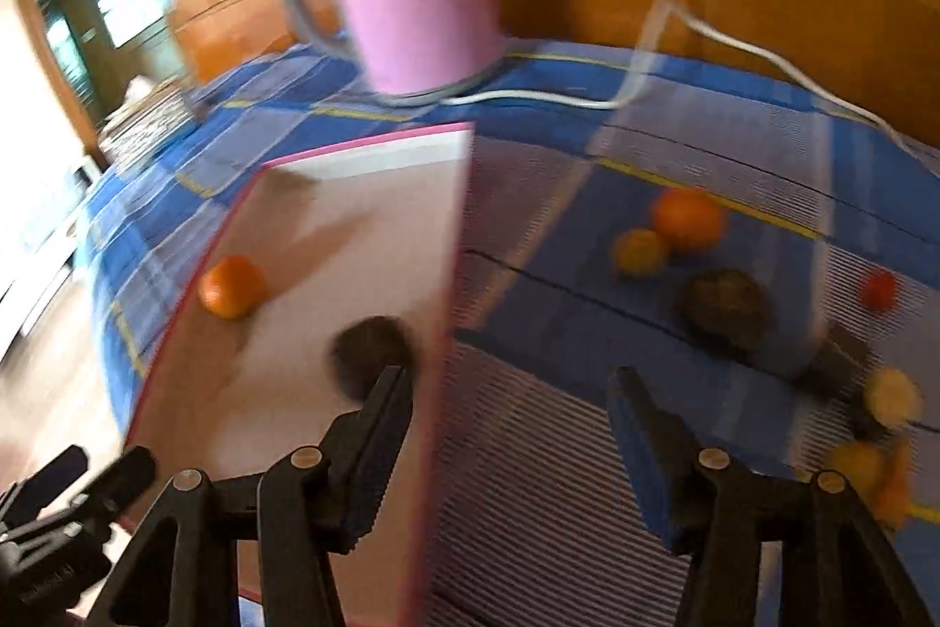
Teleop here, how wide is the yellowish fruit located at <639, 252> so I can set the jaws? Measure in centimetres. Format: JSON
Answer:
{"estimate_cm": 3.1}
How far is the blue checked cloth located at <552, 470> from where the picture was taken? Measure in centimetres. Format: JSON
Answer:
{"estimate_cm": 16.3}
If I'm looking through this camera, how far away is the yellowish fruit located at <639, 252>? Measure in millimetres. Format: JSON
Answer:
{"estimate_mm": 214}
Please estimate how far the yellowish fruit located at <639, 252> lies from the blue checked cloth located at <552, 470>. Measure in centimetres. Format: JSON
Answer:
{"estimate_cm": 11.6}
